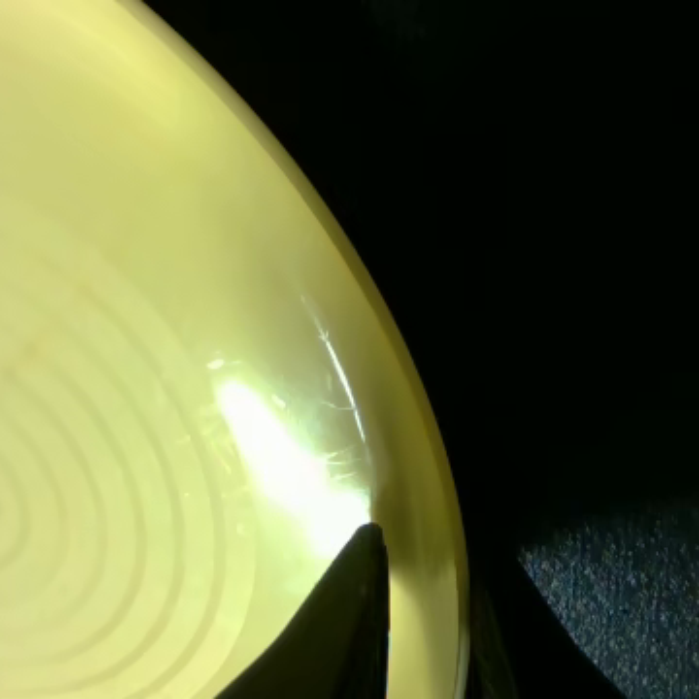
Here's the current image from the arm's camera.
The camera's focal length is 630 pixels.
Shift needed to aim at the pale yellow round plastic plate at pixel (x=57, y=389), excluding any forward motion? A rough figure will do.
Left by 60 millimetres; up by 21 millimetres.
